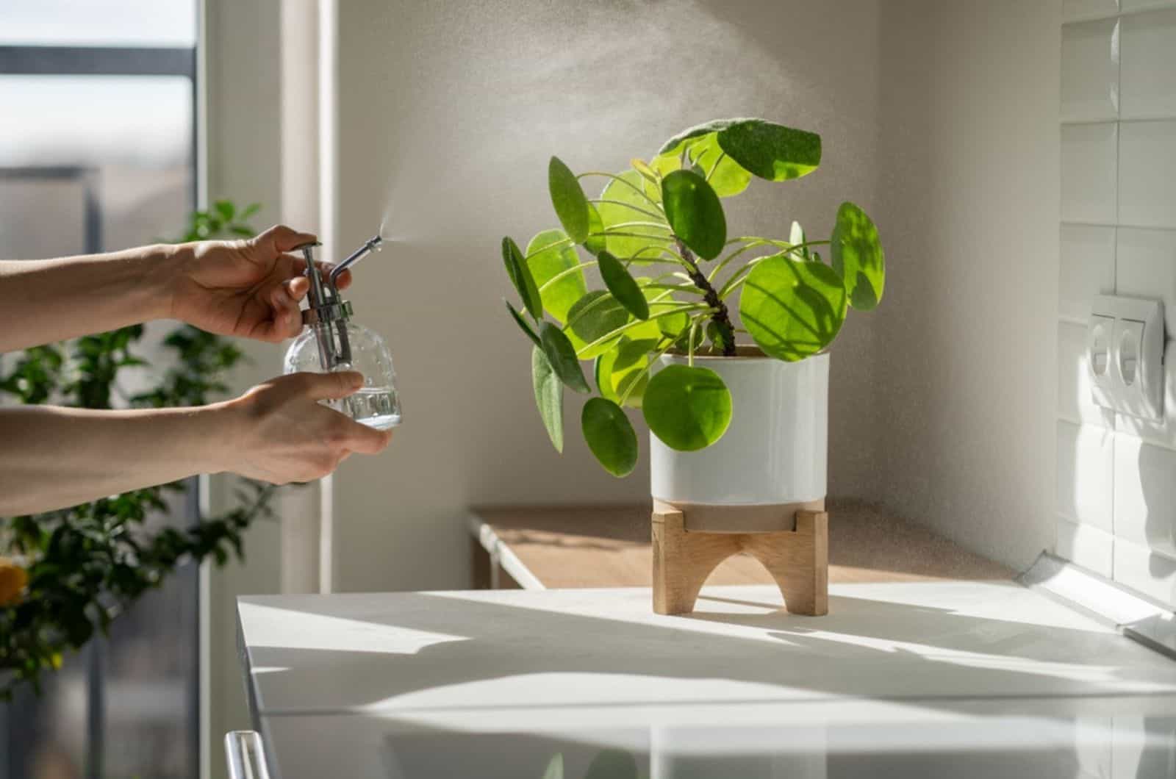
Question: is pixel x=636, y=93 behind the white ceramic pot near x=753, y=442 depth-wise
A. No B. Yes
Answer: B

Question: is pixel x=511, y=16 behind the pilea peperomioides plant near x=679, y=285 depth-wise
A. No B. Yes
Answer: B

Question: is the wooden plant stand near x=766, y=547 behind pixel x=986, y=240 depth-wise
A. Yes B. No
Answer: B

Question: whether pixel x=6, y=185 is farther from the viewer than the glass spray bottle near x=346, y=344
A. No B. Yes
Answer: B

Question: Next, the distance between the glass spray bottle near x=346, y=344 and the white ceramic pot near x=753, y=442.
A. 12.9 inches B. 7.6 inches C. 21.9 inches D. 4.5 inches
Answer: A

